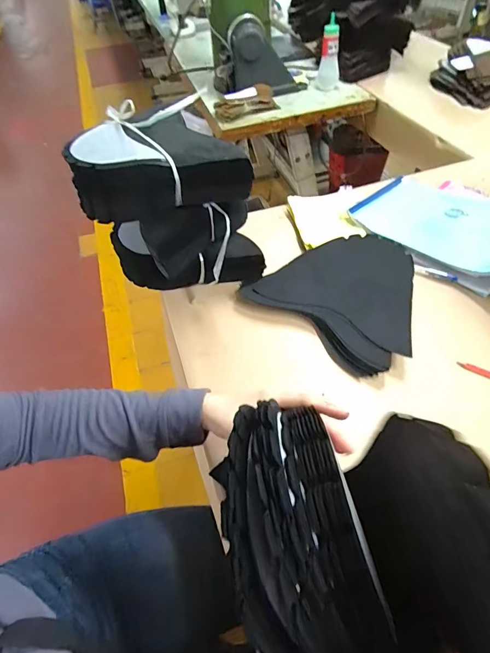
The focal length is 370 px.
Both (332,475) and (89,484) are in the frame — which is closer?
(332,475)

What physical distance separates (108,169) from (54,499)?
0.973m

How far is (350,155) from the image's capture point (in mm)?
1682

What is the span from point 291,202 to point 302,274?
224 millimetres

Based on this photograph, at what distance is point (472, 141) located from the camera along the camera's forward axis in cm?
115.5

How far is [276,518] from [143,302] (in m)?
1.533

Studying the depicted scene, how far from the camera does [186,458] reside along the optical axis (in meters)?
1.308

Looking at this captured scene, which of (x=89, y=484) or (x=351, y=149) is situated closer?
(x=89, y=484)

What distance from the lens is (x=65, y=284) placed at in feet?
6.989

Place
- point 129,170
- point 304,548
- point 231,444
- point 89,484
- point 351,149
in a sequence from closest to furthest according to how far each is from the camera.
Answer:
1. point 304,548
2. point 231,444
3. point 129,170
4. point 89,484
5. point 351,149

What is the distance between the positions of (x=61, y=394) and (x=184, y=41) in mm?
1970

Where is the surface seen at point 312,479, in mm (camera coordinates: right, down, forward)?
(45, 103, 251)

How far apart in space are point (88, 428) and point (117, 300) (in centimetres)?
128.9

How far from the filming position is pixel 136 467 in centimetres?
127.5

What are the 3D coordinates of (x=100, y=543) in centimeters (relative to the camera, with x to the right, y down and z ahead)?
(-19.9, 29.8, 51.6)

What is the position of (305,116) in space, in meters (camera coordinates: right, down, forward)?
(0.191, -0.662, 1.183)

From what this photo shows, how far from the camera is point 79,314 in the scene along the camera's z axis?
205.8cm

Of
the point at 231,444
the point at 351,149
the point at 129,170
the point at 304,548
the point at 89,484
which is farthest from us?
the point at 351,149

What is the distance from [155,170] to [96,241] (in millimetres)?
1484

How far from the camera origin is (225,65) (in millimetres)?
1219

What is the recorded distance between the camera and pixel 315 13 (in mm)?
1363

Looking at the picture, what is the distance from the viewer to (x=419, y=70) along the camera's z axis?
1.242m

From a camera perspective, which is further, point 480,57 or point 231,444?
point 480,57
